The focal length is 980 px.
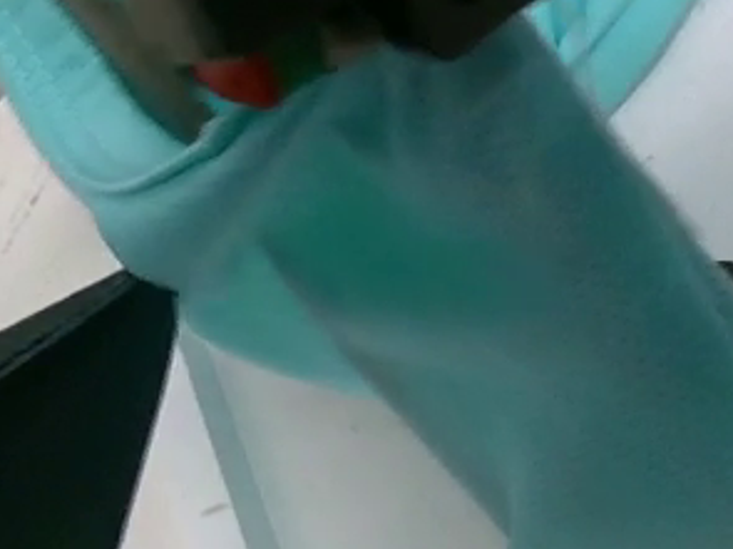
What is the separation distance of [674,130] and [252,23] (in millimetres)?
331

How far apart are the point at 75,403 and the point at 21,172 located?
18.51 inches

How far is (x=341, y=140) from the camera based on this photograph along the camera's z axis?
84mm

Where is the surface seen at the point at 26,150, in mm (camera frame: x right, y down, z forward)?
(-189, -71, 560)

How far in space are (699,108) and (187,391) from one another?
0.239m

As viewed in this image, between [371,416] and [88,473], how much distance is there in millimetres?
269

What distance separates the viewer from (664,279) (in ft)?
0.249

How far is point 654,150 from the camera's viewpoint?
1.163 ft

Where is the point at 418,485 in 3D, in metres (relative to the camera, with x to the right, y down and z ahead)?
(0.020, 0.078, 0.371)

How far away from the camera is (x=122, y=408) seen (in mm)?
136

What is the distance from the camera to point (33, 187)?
1.796 feet

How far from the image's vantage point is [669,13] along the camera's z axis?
35.3 centimetres

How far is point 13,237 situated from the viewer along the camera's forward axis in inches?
21.40

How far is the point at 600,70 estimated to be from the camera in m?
0.355

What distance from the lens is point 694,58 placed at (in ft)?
1.166

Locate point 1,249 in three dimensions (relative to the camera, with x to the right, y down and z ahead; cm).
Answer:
(-19.5, -1.5, 54.6)
